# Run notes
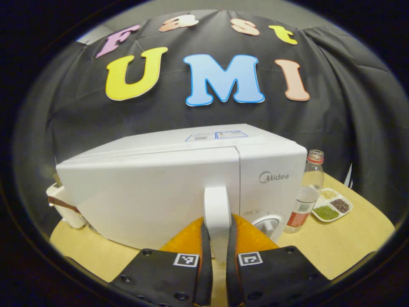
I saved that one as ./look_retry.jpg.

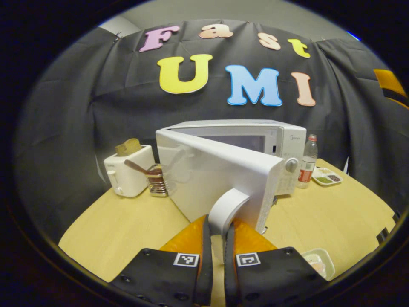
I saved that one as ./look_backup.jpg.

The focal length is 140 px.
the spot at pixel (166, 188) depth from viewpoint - 47.3 centimetres
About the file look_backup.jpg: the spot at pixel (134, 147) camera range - 54.4 centimetres
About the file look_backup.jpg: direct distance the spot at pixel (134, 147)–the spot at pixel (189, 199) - 42.3 centimetres
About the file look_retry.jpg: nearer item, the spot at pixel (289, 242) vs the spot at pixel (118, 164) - the spot at pixel (118, 164)
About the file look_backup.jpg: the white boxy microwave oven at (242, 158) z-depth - 11.9 centimetres
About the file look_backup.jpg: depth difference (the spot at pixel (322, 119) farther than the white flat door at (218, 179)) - 53.3 centimetres
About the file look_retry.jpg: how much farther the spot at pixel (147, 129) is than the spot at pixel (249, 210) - 45.4 centimetres
